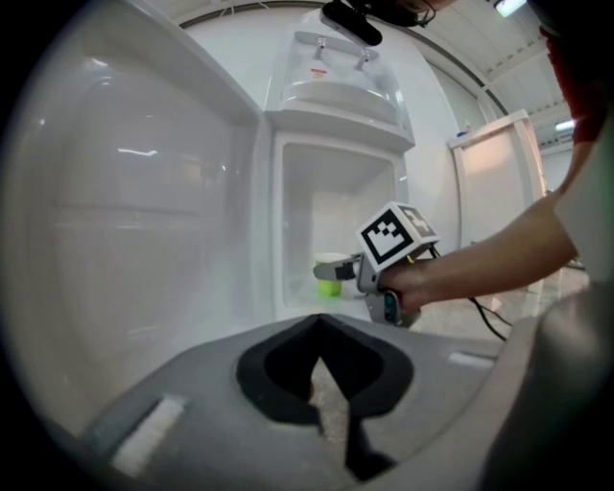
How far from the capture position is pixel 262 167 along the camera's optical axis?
0.191 m

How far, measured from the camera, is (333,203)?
0.409 metres

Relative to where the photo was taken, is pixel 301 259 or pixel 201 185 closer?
pixel 201 185

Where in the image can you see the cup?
[328,285]

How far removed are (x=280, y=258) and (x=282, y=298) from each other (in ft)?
0.221

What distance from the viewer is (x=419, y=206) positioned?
0.620 m

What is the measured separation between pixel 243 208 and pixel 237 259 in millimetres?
65

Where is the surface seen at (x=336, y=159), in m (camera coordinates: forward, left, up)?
(0.276, -0.049, 0.175)

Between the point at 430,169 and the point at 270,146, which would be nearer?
the point at 270,146

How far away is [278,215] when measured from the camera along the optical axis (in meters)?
0.220

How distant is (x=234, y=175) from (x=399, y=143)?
31.6cm

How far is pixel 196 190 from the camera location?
128mm

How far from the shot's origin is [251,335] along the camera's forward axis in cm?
7.2

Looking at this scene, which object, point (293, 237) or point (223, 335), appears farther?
point (293, 237)

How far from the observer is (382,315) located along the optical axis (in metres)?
0.181

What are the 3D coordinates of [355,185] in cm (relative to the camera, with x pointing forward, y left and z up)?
(38.7, -12.1, 16.5)

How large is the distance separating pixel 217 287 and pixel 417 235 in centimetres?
23.5

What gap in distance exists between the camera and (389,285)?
170 mm
